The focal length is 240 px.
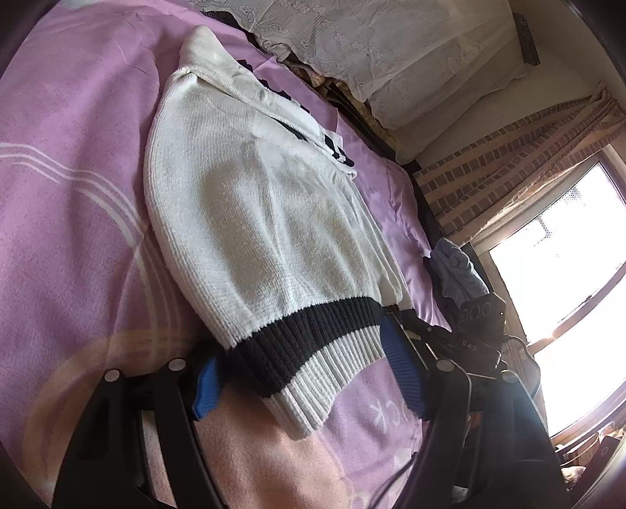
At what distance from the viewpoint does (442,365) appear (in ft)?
0.242

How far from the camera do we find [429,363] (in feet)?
0.254

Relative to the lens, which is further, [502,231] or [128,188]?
[502,231]

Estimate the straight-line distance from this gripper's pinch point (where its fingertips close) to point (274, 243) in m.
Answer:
0.057

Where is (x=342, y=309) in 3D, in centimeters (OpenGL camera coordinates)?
(2.3, -4.0, -17.4)

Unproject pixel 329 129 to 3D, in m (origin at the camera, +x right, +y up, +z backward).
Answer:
(0.044, 0.308, -0.523)

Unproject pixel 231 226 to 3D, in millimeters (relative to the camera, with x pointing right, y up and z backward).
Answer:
(-46, 17, -133)

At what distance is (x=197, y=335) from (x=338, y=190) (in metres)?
0.280

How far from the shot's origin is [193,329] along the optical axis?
0.298 feet

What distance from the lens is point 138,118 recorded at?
114 millimetres

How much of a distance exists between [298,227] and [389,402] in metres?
0.162

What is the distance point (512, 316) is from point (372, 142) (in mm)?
975

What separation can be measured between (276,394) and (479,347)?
0.257 m

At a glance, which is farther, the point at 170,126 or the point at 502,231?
the point at 502,231

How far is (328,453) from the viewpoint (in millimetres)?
98

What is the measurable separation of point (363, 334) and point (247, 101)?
0.276 m

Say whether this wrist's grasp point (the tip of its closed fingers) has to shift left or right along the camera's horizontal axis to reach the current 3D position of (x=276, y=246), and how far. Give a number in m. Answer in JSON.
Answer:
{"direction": "left", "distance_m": 0.023}

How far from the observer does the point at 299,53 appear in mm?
546

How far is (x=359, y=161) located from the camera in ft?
1.935

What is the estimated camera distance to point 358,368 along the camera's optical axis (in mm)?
150

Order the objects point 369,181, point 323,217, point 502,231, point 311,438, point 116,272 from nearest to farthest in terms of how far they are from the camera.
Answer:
1. point 116,272
2. point 311,438
3. point 323,217
4. point 369,181
5. point 502,231

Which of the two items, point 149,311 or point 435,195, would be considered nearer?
point 149,311

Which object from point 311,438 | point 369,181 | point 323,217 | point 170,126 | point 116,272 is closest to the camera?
point 116,272

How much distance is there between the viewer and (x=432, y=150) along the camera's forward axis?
94.3 cm

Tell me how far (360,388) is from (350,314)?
0.190 feet

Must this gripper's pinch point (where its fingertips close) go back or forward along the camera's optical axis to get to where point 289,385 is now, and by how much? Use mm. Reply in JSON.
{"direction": "back", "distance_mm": 40}

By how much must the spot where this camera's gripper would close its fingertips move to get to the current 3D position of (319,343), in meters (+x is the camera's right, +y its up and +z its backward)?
(0.005, -0.015, 0.000)
